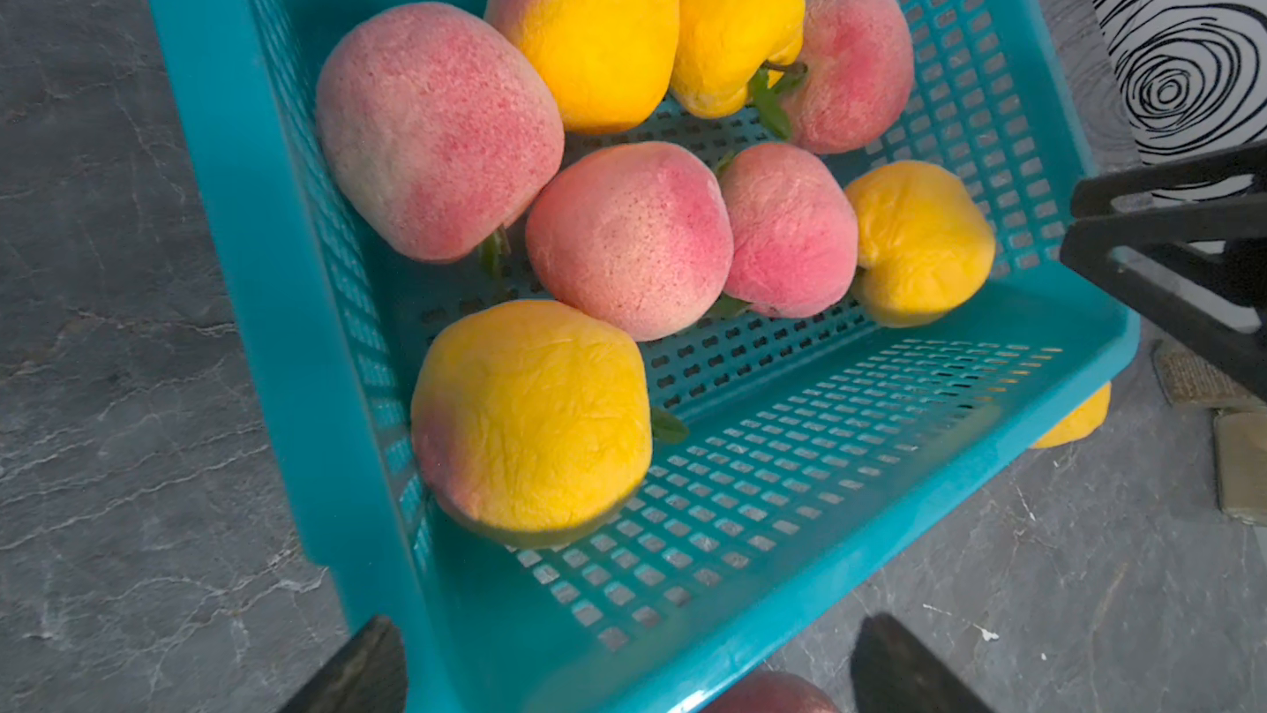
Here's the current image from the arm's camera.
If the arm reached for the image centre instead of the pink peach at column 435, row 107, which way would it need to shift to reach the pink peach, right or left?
Left
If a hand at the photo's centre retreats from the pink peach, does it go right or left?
Right
